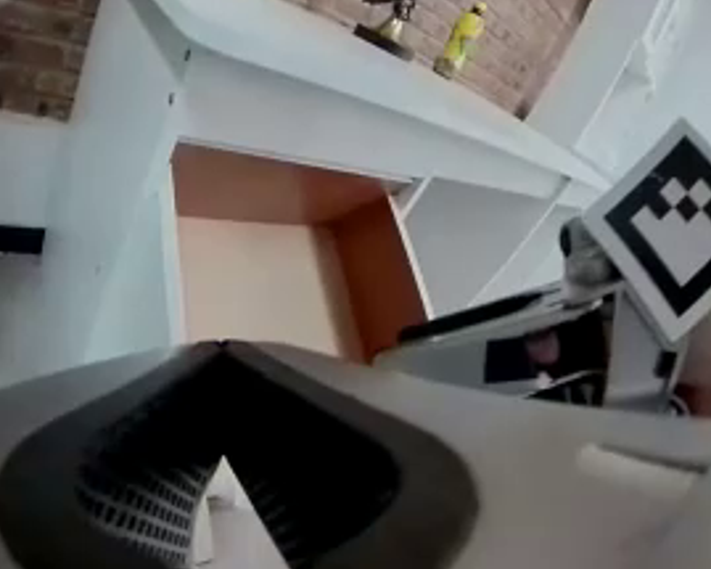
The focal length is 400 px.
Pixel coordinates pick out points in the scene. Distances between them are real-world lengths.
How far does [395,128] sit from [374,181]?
78 millimetres

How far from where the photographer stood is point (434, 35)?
1.08 meters

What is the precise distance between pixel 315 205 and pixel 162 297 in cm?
23.2

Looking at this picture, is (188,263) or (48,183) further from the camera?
(48,183)

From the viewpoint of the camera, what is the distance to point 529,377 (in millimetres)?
208

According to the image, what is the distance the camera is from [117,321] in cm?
31.1

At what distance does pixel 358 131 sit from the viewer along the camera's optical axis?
12.85 inches

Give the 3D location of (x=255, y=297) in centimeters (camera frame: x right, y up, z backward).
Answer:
(-10.4, -1.7, -42.3)

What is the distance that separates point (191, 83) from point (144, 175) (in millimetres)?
84

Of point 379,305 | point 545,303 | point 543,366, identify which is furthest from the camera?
point 379,305

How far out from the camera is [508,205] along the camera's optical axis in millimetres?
815

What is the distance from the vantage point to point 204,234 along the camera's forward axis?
0.40 m

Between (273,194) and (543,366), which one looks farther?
(273,194)

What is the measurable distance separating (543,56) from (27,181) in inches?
78.64

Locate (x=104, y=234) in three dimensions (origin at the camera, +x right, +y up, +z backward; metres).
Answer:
(-0.234, 0.037, -0.329)

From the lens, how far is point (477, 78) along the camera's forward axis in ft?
4.55

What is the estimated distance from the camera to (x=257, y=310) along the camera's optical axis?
421 millimetres

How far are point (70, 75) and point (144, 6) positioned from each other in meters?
0.47

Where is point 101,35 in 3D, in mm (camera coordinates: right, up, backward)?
(-339, 331, -396)

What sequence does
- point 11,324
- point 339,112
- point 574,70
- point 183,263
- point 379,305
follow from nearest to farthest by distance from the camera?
point 339,112, point 183,263, point 379,305, point 11,324, point 574,70

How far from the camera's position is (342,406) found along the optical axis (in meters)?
0.09

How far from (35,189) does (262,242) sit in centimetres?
61.5

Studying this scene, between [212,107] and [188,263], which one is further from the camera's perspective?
[188,263]
